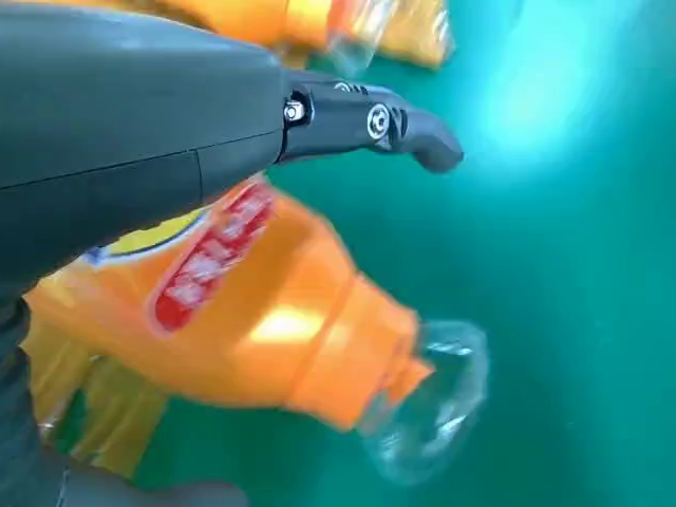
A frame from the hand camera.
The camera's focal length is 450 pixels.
(1) what depth is point [584, 414] at
I need it in centimetres.
Solution: 21.5 centimetres
(2) Guess how far point [462, 424] is from the lens. I need it in centimetres.
Solution: 20.0 centimetres
(3) i need the depth for point [421, 429]
I need it in centimetres.
Solution: 19.3 centimetres
(4) Please tell me the depth of point [437, 400] as seen from the camera. I need it in centimetres.
Solution: 20.2 centimetres
(5) Where along the depth axis is point [570, 395], counting from the camera, in centimetres?
Solution: 22.0 centimetres
